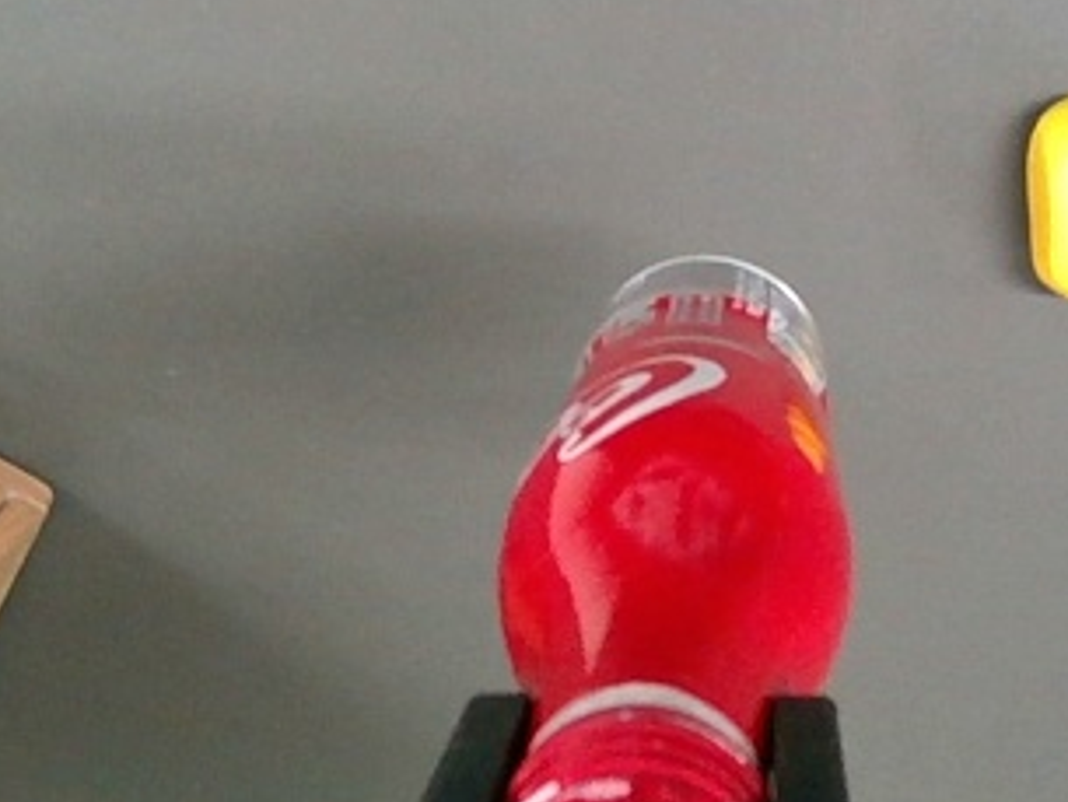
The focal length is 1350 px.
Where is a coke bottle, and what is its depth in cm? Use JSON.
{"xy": [674, 569], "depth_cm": 16.5}
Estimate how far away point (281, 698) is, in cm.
65.2
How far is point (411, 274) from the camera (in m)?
0.573
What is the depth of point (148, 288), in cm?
57.8
